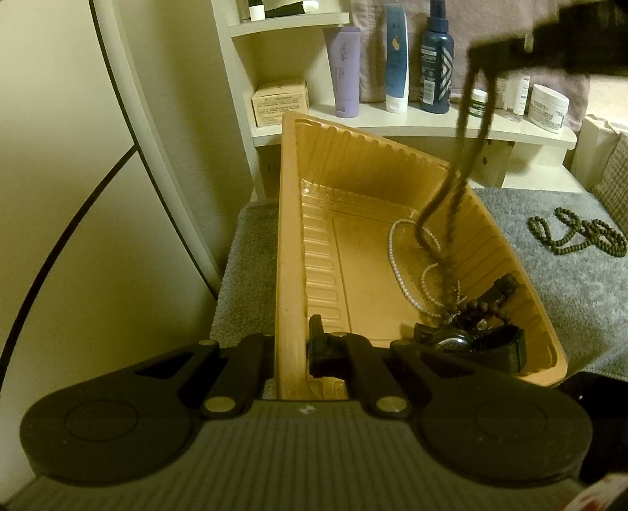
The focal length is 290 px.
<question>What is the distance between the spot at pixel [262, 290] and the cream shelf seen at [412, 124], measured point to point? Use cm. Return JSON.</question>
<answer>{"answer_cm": 24.9}</answer>
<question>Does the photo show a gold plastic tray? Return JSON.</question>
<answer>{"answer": true}</answer>
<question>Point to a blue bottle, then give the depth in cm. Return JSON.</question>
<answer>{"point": [436, 63], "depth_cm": 27.3}</answer>
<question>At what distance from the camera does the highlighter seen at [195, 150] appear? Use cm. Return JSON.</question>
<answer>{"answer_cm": null}</answer>
